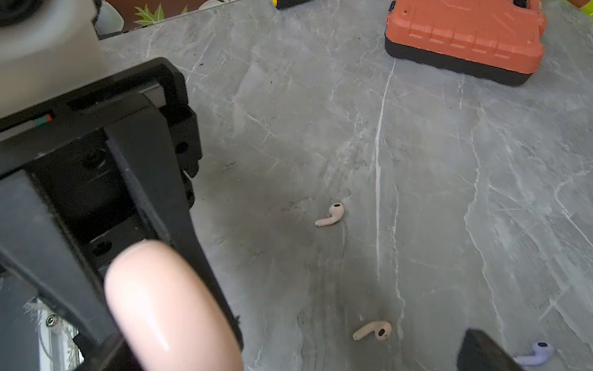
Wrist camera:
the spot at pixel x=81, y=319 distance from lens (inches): 4.1
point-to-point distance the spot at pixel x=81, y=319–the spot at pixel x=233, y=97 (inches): 15.5
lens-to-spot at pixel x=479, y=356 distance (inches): 3.6
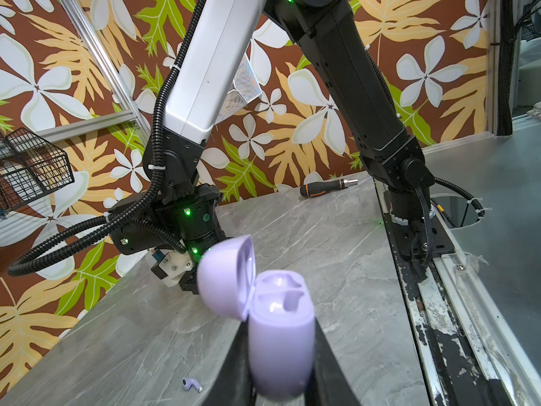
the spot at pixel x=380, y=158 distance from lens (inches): 12.1
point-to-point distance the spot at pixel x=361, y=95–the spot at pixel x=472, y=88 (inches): 18.6
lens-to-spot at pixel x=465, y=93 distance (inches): 21.1
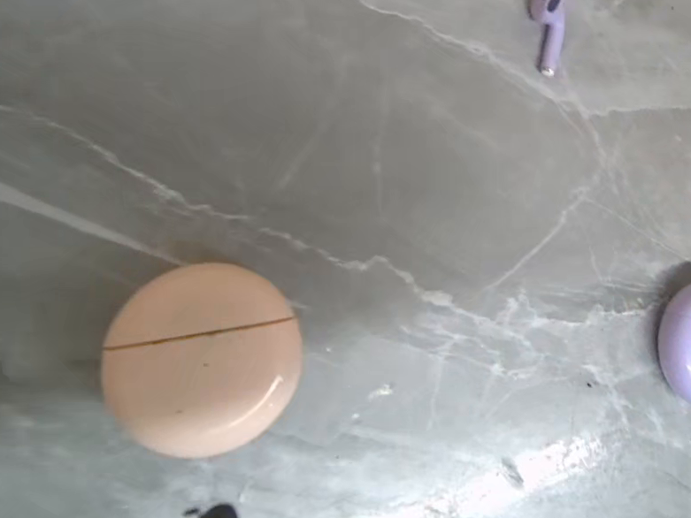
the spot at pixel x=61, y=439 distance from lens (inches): 7.9
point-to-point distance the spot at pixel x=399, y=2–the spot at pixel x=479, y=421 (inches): 5.7
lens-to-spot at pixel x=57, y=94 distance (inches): 7.8
